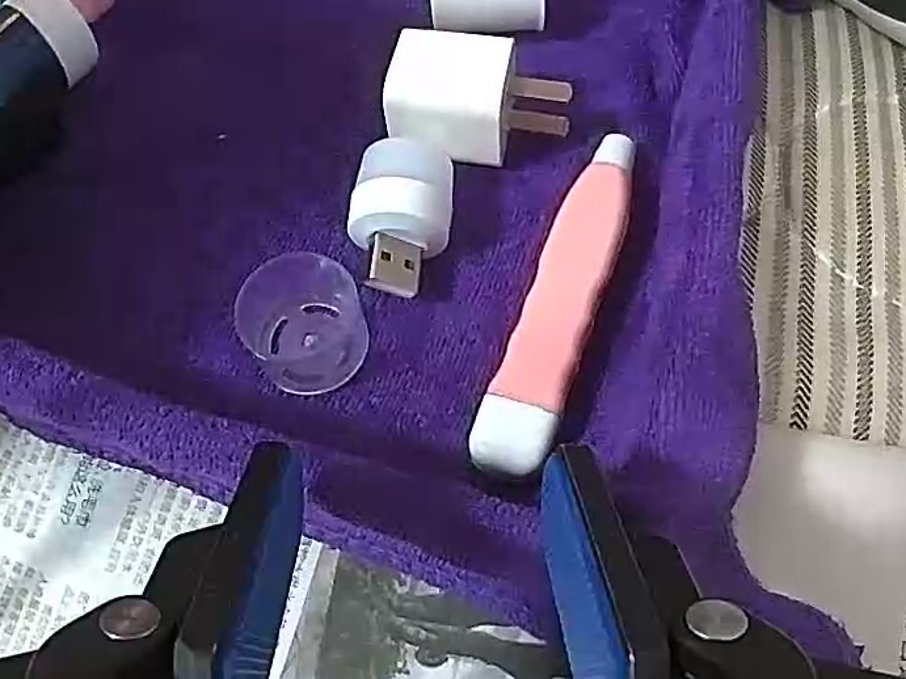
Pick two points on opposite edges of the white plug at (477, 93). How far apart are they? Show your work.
Actual span ≈ 3.1 cm
Edge pixels: (467, 161), (486, 36)
Span in pixels = sqrt((486 - 467)^2 + (161 - 36)^2) = 126 px
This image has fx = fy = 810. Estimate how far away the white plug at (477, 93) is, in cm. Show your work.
Distance = focal length * actual span / span in pixels = 810 * 3.1 / 126 = 19.9 cm
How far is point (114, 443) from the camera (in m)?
0.148
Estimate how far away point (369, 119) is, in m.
0.216
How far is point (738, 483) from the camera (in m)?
0.131
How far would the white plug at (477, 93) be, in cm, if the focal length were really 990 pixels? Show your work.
Distance = focal length * actual span / span in pixels = 990 * 3.1 / 126 = 24.4 cm
